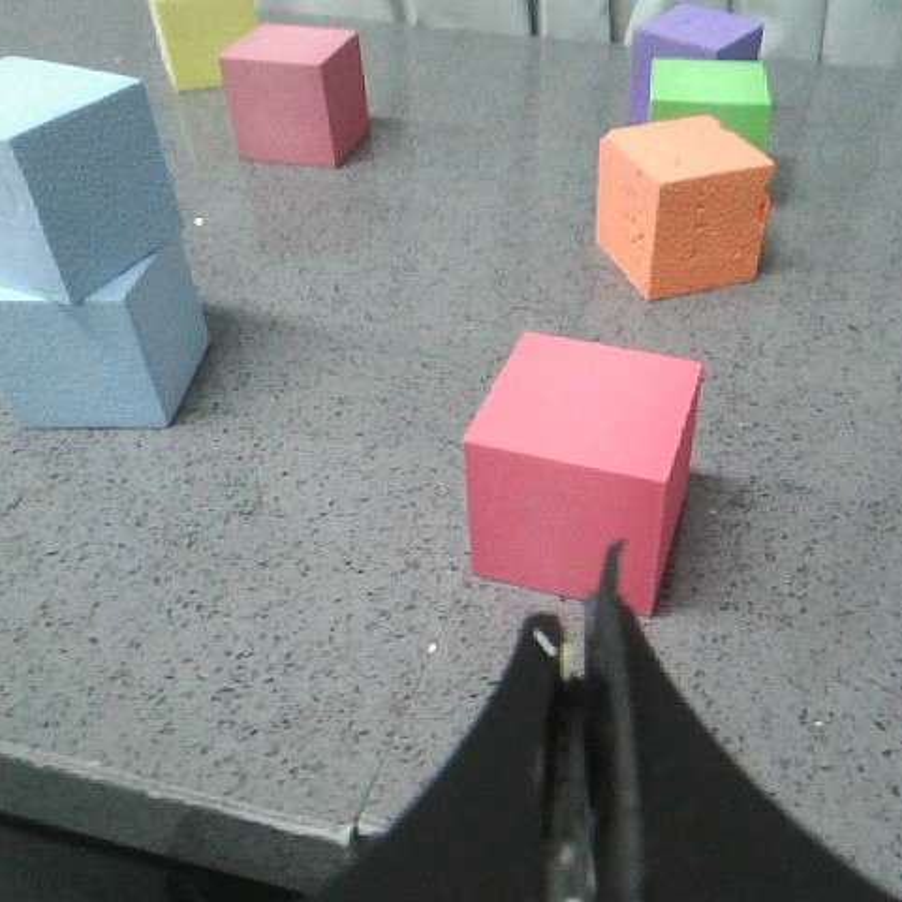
Suppose the purple cube at column 688, row 32 and the top block at column 70, row 186 were shifted, keeping their distances from the camera, so it looked straight through both. Which would be at the back, the purple cube at column 688, row 32 or the top block at column 70, row 186?
The purple cube
Were the wrist camera rolled upside down about its lens axis, would the orange foam cube at column 684, row 183 show up to the left or right of the top block at column 70, row 186?
Left
If you pan a magnifier upward starting at the photo's bottom edge, which of the orange foam cube at column 684, row 183 or the red foam cube at column 579, row 436 does it pass over first?
The red foam cube
A cursor meant for the red foam cube at column 579, row 436 was placed on the top block at column 70, row 186 by mistake. Which direction, as seen in this photo, corrects it: left or right?
Right
Turn this picture through a half turn: is the orange foam cube at column 684, row 183 then on the right or left of it?
Left
